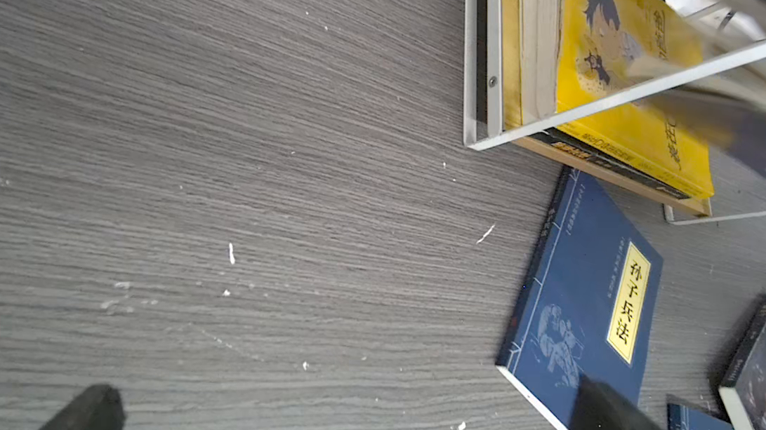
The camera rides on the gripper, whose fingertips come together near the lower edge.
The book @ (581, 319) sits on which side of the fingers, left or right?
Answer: right
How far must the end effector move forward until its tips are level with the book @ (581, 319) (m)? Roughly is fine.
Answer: 0.20m
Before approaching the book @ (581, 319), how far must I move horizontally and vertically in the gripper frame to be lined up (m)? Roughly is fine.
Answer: right: 0.18m, down: 0.18m
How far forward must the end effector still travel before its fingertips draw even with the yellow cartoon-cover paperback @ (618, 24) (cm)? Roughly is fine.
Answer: 29cm
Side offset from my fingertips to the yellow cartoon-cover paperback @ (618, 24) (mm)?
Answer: right: 206mm
